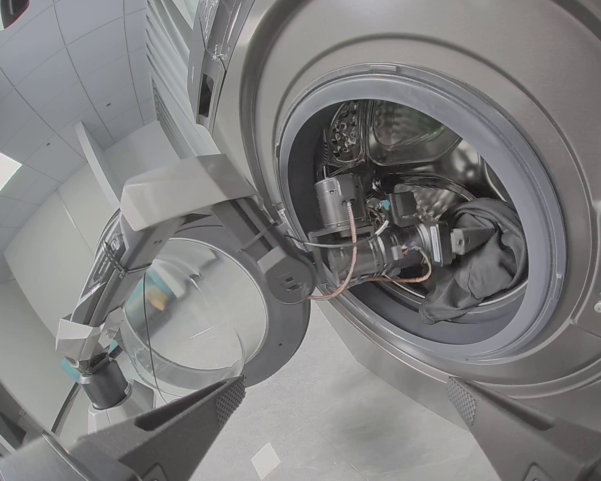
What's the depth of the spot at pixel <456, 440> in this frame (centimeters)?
about 26.1 cm
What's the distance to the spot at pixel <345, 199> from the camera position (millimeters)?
about 230 mm
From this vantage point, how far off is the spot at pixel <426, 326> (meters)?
about 0.259 m
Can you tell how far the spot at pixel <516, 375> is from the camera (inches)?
about 4.8 in
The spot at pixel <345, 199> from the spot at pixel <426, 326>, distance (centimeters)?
about 21.2 cm
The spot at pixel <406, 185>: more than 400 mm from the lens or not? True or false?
true
